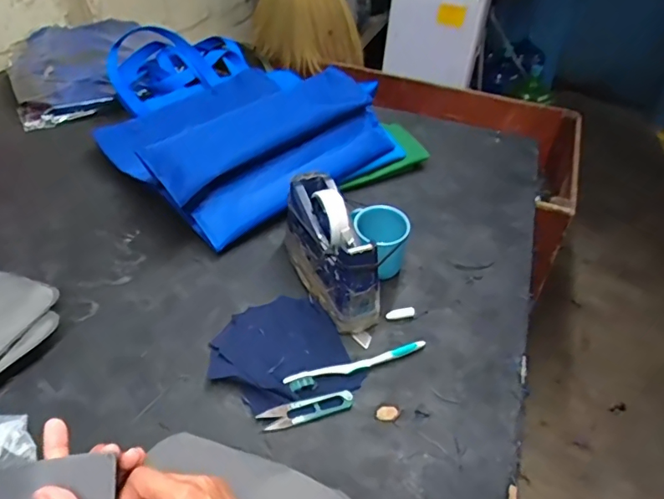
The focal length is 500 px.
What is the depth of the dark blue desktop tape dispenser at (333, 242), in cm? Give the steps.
Edges: (290, 183), (376, 323)
Real size across the view ≈ 21.6 cm
Apparent size = √((376 - 290)² + (323 - 183)²) = 164 px
Distance = focal length · real size / apparent size = 500 · 21.6 / 164 = 65.9 cm
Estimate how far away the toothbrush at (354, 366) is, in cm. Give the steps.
Edges: (286, 384), (426, 343)
Real size across the view ≈ 17.0 cm
Apparent size = √((426 - 286)² + (384 - 343)²) = 146 px
Distance = focal length · real size / apparent size = 500 · 17.0 / 146 = 58.2 cm
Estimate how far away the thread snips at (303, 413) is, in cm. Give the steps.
Edges: (257, 419), (351, 392)
Real size across the view ≈ 10.5 cm
Apparent size = √((351 - 257)² + (419 - 392)²) = 98 px
Distance = focal length · real size / apparent size = 500 · 10.5 / 98 = 53.6 cm
